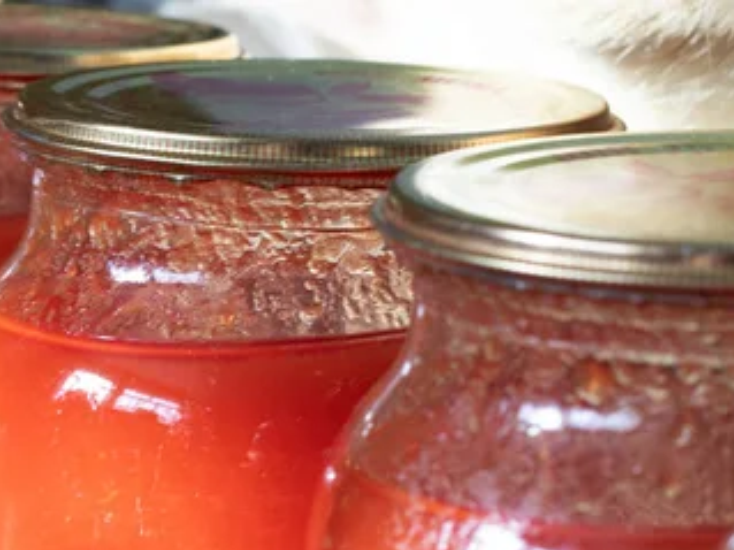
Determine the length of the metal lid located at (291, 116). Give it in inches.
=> My estimate is 3.4 inches.
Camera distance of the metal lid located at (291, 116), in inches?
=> About 17.7 inches from the camera.
